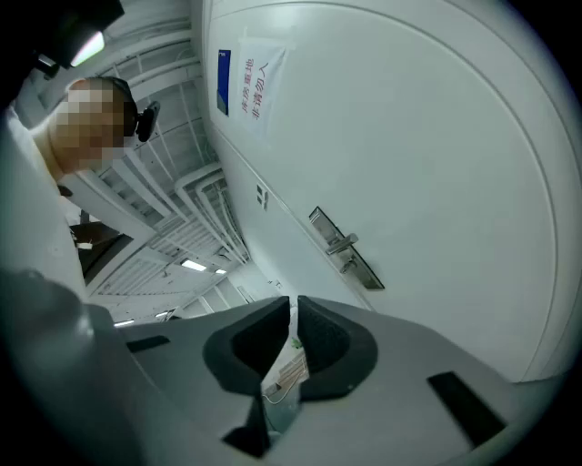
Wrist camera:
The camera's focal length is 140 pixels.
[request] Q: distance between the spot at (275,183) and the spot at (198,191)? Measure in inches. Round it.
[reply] Approximately 53 inches.
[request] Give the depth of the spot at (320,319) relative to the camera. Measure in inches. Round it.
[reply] About 3 inches from the camera.
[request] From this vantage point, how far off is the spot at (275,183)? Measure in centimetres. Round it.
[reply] 62 centimetres, roughly.
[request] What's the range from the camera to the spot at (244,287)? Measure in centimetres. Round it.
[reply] Roughly 497 centimetres.
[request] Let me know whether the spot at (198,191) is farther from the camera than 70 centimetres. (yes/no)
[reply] Yes.
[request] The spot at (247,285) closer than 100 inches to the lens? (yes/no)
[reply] No.
